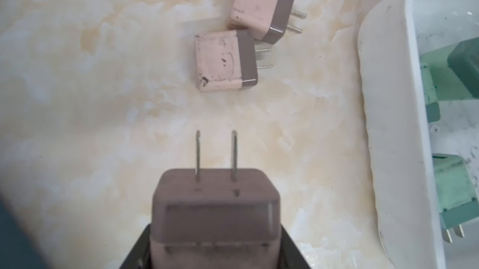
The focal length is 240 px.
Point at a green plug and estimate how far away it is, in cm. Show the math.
Pixel: (460, 209)
Endpoints: (452, 154), (463, 236)
Size in the image = sqrt((463 - 452)**2 + (236 - 154)**2) = 83 px
Physical size ~ 6.6 cm
Distance = focal length * physical size / size in the image = 240 * 6.6 / 83 = 19.1 cm
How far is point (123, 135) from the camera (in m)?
0.19
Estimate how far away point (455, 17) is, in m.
0.24
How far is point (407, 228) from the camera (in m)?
0.16
